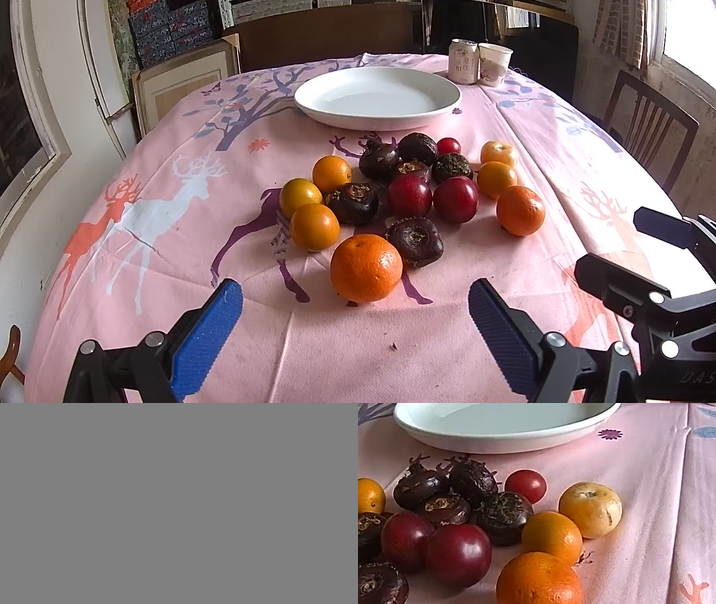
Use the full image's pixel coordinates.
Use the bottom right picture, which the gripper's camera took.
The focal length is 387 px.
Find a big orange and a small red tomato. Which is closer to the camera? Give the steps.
Big orange: pixel (539, 592), depth ≈ 19.1 cm
Small red tomato: pixel (525, 486), depth ≈ 29.0 cm
Compare the depths: 19.1 < 29.0
Closer: big orange
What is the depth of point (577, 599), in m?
0.199
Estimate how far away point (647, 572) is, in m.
0.236
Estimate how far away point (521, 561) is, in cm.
20.3
